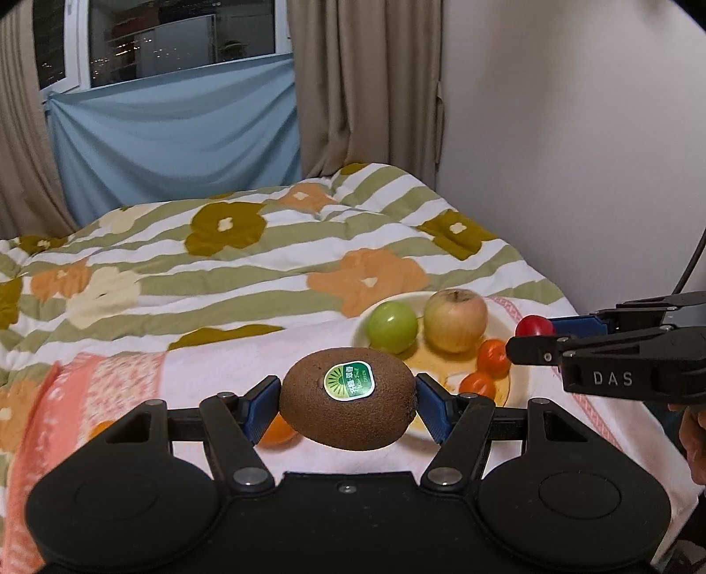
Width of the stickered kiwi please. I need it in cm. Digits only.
6.1
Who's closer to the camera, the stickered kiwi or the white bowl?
stickered kiwi
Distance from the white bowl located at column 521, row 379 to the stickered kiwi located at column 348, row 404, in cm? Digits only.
25.4
